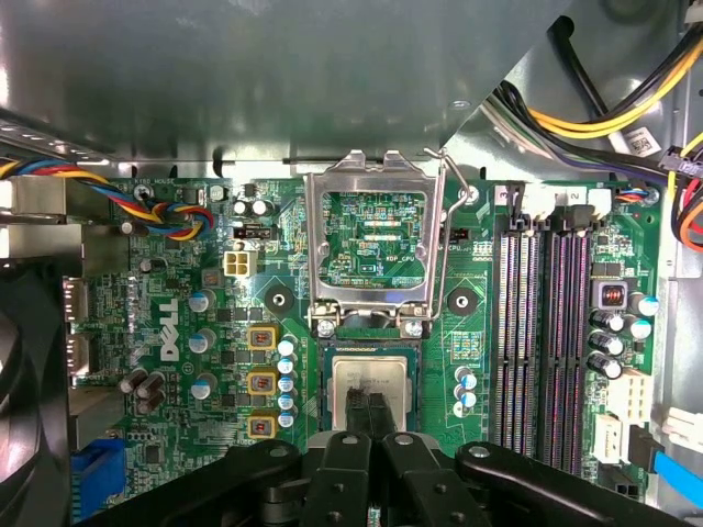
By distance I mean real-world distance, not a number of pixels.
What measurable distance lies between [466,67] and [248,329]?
0.125m

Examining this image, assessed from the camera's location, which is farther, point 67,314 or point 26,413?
point 67,314

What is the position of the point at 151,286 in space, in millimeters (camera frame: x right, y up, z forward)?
(-82, -6, 180)

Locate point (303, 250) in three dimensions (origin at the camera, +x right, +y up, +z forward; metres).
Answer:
(-0.019, 0.009, 0.178)

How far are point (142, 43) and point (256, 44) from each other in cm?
2.0

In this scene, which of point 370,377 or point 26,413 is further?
point 370,377

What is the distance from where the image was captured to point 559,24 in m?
0.179

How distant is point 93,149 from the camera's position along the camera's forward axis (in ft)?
0.534

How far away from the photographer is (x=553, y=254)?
171 mm

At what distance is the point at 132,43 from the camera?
7.5cm

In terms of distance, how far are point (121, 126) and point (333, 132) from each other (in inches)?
2.54

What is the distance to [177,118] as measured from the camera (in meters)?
0.121

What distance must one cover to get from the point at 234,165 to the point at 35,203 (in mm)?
73

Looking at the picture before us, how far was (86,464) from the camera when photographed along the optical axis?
0.169 metres

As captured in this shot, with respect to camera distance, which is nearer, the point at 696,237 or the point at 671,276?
the point at 696,237

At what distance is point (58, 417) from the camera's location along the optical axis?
13.2 cm

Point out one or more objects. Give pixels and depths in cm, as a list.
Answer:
- cpu (372, 370): 17.5 cm

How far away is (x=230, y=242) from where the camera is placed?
178 mm
